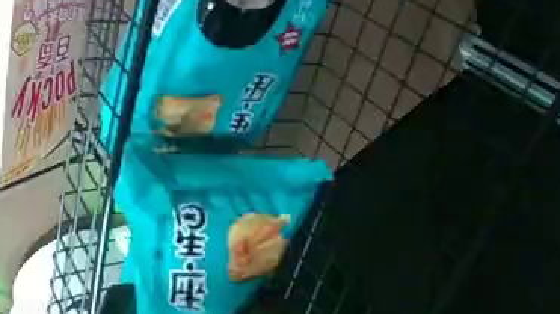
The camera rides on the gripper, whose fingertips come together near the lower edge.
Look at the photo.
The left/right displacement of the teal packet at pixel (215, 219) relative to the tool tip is 4mm right.
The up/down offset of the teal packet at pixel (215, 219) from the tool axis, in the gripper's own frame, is 26mm up.
